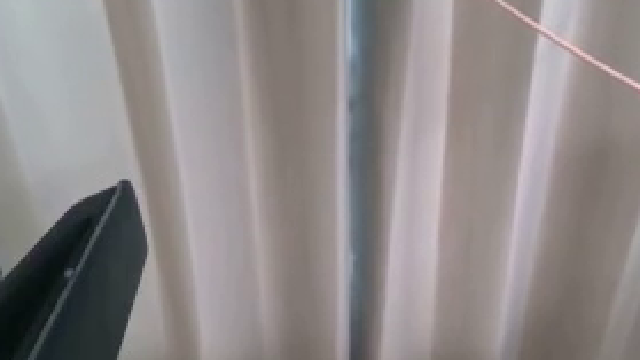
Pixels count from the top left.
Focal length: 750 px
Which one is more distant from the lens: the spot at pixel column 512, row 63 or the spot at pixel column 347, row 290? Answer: spot at pixel column 347, row 290
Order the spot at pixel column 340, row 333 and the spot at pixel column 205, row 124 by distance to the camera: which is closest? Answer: spot at pixel column 205, row 124
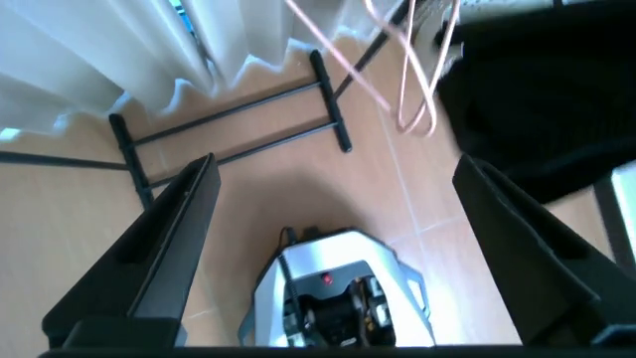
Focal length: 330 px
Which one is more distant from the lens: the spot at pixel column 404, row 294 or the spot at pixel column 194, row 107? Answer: spot at pixel column 194, row 107
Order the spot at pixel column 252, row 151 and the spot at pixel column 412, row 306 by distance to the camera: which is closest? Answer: spot at pixel column 412, row 306
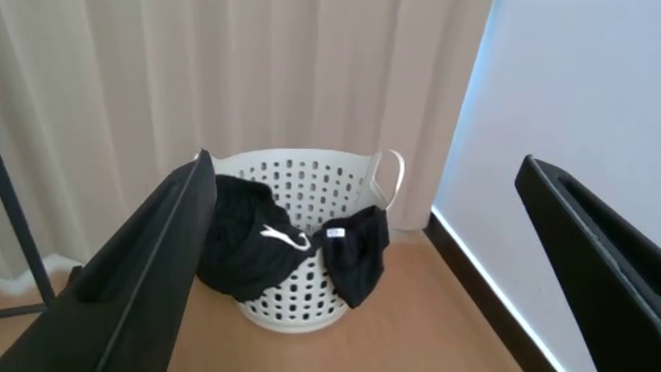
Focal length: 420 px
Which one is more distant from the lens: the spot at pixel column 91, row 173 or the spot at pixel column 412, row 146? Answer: spot at pixel column 412, row 146
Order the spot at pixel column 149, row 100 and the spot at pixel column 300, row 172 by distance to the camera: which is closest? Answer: spot at pixel column 149, row 100
